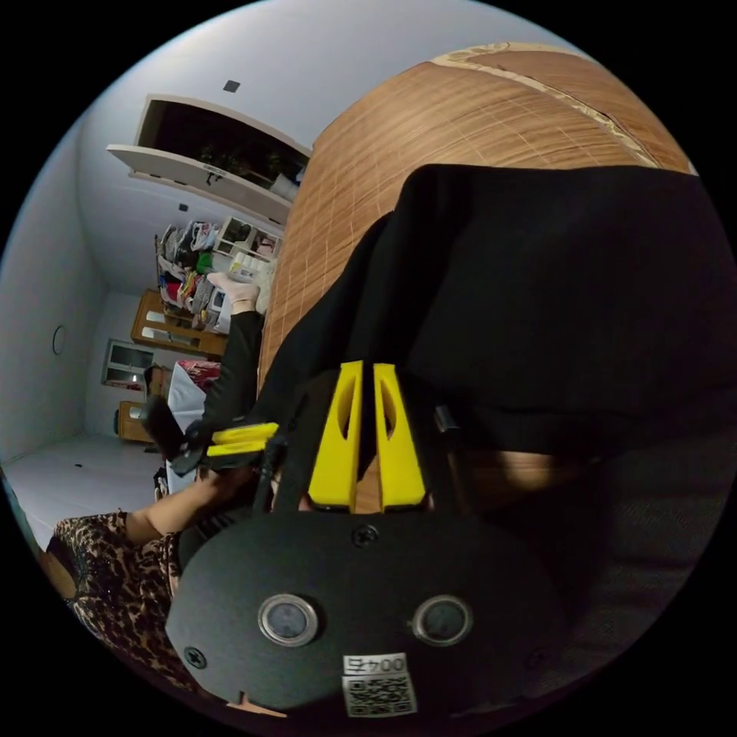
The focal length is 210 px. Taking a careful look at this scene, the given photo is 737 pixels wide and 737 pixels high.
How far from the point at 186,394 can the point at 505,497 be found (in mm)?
1650

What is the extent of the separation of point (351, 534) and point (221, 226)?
10.976ft

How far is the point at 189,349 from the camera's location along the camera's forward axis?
346.5 centimetres

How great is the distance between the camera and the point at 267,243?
2.310 metres

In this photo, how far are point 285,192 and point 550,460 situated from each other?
396.4cm

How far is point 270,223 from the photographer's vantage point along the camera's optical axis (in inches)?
85.41

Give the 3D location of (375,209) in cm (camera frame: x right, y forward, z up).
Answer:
(1.0, 31.8, 29.4)

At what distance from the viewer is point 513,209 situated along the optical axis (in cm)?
15.3

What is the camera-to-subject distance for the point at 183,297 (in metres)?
2.060

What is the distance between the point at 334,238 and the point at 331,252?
3.7cm

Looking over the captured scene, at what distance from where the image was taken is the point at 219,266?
222.3 cm

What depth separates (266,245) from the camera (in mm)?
2307

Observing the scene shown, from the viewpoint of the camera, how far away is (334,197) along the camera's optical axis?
0.437 meters

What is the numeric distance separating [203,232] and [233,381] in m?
2.805

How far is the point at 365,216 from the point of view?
335mm

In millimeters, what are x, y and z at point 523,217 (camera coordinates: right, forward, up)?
(154, 146, 156)

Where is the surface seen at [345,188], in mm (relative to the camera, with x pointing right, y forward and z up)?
(-59, 408, 454)
